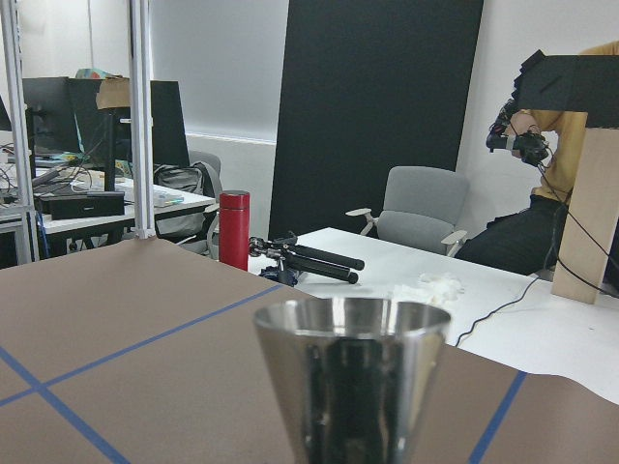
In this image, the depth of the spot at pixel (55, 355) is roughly 55 cm.
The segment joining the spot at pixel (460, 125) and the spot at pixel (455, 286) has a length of 147 cm.
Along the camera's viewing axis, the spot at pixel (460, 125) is 228 cm out.
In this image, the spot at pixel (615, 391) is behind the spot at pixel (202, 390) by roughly 21 cm.
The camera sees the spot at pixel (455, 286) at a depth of 106 cm.
